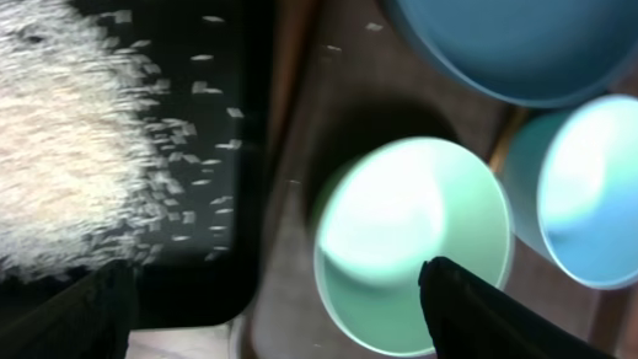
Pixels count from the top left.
Looking down the gripper's axis, the fingertips are behind the light blue bowl at pixel [585, 161] by 18.4 centimeters.
Looking down the gripper's axis, the fingertips are behind the rice at pixel [15, 100] by 12.1 centimeters.
Looking down the gripper's axis, the fingertips are behind the pale green bowl at pixel [413, 203] by 14.7 centimeters.
Looking down the gripper's axis, the fingertips are behind the black tray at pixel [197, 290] by 9.5 centimeters.
Pointing the fingers straight at the black tray calls for a shift of 4.4 centimeters to the left and 10.6 centimeters down.
